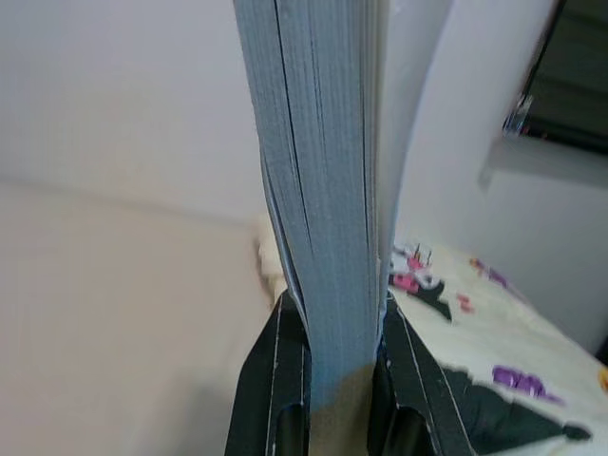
Measured from the camera, the point at x=63, y=58 sits behind the point at x=447, y=318 by fifteen centimetres.
Measured from the camera, the point at x=451, y=287 sits behind the point at x=425, y=350 by seventy centimetres.
The camera is separated from the point at x=56, y=106 by eighty centimetres.
The range from the camera to the point at x=45, y=15 is seventy-eight centimetres.
The real-world distance between the point at x=451, y=287 and the point at x=447, y=318 is approximately fifteen centimetres.
Seen from the camera, the point at x=348, y=313 lies at a depth of seven centimetres.
